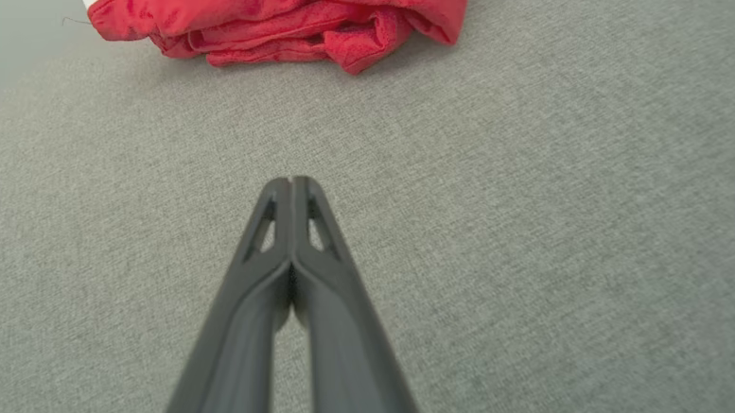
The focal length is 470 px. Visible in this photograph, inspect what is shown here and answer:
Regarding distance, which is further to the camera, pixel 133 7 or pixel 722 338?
pixel 133 7

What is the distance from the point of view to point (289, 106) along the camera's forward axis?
21.8cm

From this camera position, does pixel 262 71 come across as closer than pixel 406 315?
No

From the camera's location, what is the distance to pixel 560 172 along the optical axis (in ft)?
0.584

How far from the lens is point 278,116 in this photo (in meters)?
0.215

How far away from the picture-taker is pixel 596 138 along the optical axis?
0.182 m

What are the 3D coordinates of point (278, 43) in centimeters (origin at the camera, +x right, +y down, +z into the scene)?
(-4.5, -8.4, 23.1)

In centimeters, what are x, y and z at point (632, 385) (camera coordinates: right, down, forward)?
(7.2, 4.9, 15.1)

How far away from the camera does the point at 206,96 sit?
9.25 inches

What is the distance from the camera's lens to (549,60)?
0.203 meters

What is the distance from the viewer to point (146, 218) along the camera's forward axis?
20.4 cm

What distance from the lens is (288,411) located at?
0.530 ft

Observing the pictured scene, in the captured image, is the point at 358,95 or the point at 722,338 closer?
the point at 722,338

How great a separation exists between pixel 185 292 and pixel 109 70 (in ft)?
0.620

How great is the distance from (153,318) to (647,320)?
167mm

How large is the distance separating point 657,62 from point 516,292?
105mm

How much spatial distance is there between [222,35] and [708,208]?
0.211 metres

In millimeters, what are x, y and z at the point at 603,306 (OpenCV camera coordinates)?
(69, 29, 158)

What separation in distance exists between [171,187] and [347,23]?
0.376ft

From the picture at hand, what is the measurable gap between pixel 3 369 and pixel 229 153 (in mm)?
138

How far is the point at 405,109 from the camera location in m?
0.203
